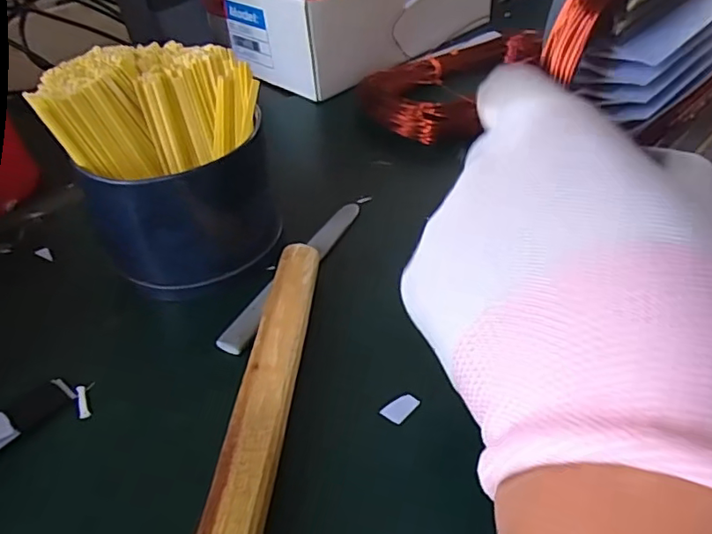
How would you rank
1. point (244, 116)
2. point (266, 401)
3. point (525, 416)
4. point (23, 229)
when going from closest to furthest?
point (525, 416) → point (266, 401) → point (244, 116) → point (23, 229)

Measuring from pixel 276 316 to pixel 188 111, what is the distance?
123 mm

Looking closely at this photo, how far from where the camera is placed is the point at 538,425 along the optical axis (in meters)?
0.133

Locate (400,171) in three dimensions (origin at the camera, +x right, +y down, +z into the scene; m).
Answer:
(0.033, -0.071, 0.420)

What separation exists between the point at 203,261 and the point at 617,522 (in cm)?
24.0

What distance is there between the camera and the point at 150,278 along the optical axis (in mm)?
299

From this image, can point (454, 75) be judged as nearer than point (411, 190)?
No

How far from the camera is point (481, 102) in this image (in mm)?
195

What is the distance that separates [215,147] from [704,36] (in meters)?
0.225

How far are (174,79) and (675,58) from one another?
0.768 feet

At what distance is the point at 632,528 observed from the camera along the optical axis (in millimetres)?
114

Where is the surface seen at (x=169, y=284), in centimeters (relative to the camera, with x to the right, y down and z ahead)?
(-9.9, 0.9, 30.0)

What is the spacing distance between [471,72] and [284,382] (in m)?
0.358

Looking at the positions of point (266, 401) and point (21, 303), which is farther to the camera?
point (21, 303)

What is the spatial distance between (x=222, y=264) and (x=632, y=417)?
233 mm

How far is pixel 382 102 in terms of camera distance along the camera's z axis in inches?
16.58

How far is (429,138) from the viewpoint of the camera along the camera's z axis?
1.321 ft

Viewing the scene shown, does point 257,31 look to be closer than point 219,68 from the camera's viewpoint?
No

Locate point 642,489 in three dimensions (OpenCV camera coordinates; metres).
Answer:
(0.060, 0.046, 0.117)

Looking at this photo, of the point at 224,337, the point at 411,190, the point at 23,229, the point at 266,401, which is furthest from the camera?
the point at 411,190

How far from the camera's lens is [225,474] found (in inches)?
8.20

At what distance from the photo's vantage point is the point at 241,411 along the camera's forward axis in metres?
0.229

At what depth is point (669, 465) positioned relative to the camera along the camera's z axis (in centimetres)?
11.2
